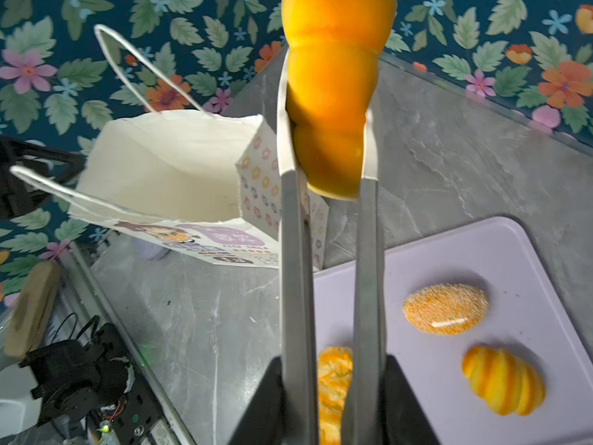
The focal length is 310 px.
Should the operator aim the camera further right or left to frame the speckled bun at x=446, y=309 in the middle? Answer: right
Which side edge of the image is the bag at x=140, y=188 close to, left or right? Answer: left
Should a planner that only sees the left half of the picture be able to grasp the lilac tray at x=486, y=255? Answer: no
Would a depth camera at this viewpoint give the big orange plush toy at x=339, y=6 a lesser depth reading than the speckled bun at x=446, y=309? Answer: yes
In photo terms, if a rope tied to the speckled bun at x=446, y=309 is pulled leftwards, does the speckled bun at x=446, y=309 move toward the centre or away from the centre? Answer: toward the centre
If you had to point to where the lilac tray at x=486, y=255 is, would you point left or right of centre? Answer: right
